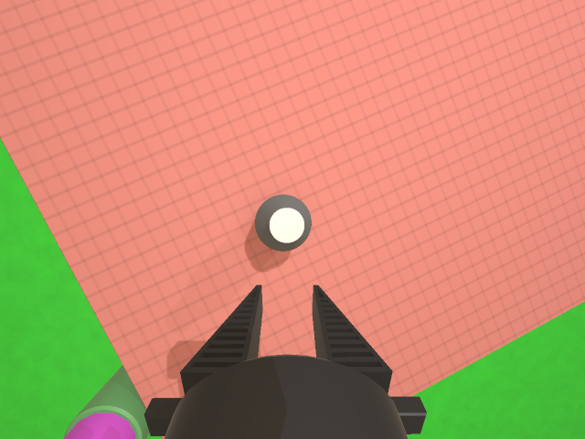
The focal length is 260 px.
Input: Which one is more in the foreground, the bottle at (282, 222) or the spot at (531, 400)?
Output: The bottle at (282, 222).
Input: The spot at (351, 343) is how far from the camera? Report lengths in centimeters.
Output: 9.5 cm.
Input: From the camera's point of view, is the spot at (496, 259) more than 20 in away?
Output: Nope.
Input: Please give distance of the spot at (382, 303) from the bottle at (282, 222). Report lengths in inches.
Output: 9.1 in.
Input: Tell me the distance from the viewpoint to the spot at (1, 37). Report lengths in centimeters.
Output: 30.7 cm.
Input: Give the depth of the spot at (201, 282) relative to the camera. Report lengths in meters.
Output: 0.343 m.
